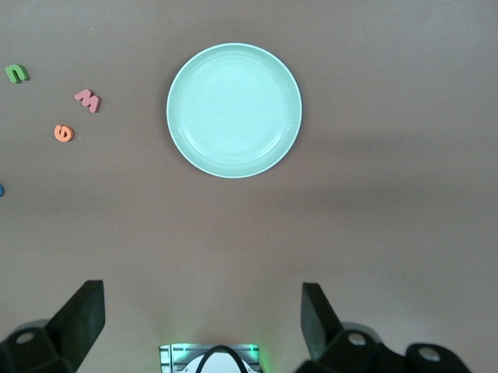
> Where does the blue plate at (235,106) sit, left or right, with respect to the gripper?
Right.
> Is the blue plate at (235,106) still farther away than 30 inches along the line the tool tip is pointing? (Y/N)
N.
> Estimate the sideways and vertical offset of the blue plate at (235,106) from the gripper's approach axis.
1.0 inches to the right, 4.4 inches up.
